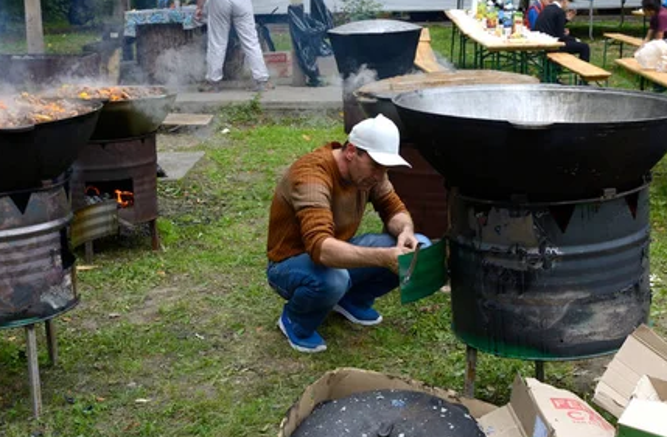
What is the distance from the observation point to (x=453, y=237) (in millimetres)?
3671

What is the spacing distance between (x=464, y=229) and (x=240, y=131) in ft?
22.9

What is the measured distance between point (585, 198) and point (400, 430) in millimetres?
1051

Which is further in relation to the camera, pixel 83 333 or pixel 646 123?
pixel 83 333

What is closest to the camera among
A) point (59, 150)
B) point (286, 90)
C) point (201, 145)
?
point (59, 150)

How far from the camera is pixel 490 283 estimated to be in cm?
352

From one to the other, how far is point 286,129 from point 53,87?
10.8 ft

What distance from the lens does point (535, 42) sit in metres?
11.4

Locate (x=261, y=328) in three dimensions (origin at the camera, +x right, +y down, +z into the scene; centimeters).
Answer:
(-38, 59, 509)

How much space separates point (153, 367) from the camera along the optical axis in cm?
464

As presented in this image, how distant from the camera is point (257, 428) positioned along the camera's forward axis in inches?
158

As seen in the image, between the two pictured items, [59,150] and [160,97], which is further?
[160,97]

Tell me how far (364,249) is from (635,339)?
114cm

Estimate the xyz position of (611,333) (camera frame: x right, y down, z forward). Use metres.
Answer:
(1.03, 0.43, 3.55)

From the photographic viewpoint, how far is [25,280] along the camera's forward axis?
3945 millimetres

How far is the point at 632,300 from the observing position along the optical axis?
358cm

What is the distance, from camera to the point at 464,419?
3133 mm

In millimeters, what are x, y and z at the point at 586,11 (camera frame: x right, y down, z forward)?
(6860, -5602, 25812)

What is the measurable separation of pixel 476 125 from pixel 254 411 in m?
1.69

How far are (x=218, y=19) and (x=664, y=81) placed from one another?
5878 mm

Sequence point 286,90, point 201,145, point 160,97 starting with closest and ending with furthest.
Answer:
point 160,97 → point 201,145 → point 286,90

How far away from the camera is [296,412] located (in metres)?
3.31

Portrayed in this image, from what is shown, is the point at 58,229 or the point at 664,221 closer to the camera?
the point at 58,229
